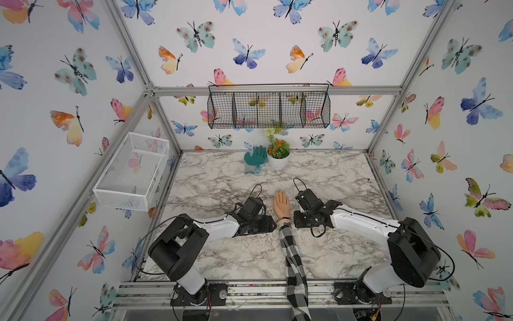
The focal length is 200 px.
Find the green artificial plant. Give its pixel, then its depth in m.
(279, 149), 1.001 m
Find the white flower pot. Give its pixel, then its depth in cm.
(276, 164), 109.8 cm
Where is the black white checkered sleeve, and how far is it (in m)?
(296, 289), 0.710 m
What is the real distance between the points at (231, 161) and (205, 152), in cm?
19.5
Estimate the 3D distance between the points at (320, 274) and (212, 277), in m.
0.43
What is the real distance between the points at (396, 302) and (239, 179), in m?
0.84
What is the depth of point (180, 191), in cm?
105.9
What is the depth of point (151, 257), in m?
0.47
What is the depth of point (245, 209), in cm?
73.3
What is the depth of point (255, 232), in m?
0.82
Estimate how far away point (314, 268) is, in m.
0.82
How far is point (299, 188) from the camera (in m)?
1.07
